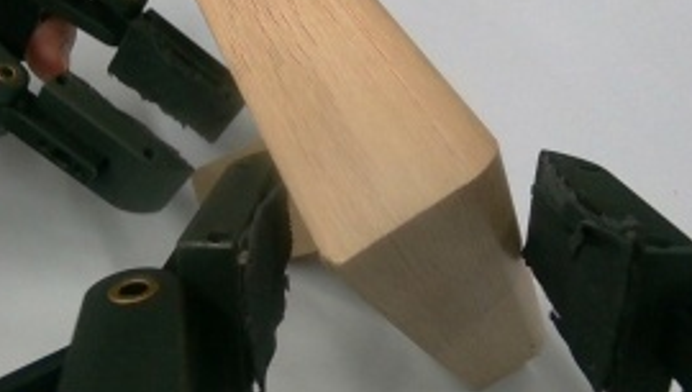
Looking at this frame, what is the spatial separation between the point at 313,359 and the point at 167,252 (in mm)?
67

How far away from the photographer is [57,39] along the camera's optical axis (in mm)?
181

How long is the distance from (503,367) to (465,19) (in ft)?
0.633

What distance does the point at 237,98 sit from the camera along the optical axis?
16.9 cm

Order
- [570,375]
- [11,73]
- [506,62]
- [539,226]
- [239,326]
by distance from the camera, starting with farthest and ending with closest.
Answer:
1. [506,62]
2. [570,375]
3. [11,73]
4. [539,226]
5. [239,326]

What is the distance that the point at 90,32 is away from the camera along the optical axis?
0.560 feet

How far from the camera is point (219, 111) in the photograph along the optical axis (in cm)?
17.0

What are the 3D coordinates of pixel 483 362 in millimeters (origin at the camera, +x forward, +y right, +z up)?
(148, 36, -44)

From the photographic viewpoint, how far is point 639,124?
24.4 cm

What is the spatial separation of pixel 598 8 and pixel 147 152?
0.262 metres

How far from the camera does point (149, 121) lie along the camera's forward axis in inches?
9.62

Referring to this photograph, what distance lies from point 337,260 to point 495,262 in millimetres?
25

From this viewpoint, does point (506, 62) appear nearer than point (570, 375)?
No

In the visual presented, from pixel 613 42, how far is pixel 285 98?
249mm

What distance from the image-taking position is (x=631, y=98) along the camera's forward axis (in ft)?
0.834

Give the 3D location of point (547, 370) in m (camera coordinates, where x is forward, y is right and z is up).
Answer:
(0.178, 0.064, -0.055)

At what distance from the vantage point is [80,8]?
0.548 feet

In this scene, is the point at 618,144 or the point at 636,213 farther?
the point at 618,144

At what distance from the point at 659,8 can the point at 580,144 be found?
0.125m

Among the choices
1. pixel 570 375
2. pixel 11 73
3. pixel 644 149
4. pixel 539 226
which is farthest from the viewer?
pixel 644 149

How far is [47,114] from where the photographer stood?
0.135 meters

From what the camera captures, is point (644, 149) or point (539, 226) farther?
point (644, 149)

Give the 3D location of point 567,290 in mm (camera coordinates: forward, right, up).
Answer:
(85, 34, -14)
